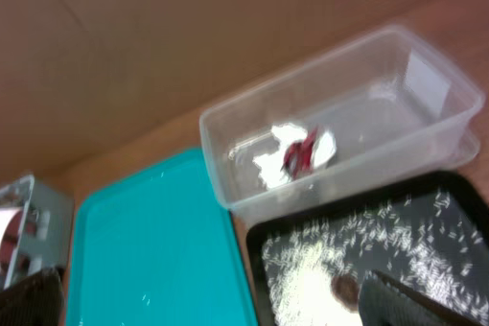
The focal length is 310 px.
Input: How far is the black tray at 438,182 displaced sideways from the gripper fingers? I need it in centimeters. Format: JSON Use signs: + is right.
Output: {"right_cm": 28.0}
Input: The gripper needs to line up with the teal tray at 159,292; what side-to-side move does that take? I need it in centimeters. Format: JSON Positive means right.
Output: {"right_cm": -7.7}
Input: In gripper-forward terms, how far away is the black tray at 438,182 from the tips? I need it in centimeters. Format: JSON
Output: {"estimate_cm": 26.9}
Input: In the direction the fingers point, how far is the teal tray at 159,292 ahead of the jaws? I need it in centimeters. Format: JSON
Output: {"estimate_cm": 27.8}
